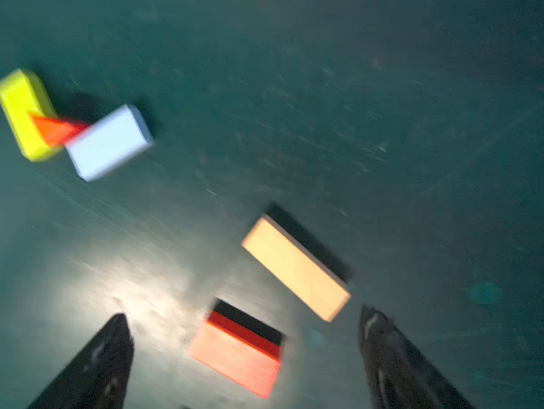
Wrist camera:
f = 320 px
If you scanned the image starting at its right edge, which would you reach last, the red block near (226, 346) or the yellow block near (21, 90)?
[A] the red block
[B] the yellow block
[B] the yellow block
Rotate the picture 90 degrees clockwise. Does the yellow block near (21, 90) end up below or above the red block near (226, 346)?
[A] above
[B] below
[A] above
